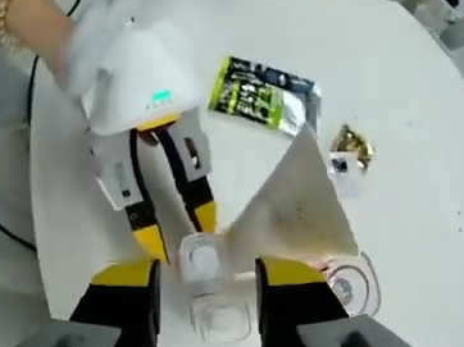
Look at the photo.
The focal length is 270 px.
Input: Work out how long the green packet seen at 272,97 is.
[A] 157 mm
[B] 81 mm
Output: A
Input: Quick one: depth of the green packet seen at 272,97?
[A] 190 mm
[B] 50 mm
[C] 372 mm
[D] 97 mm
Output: C
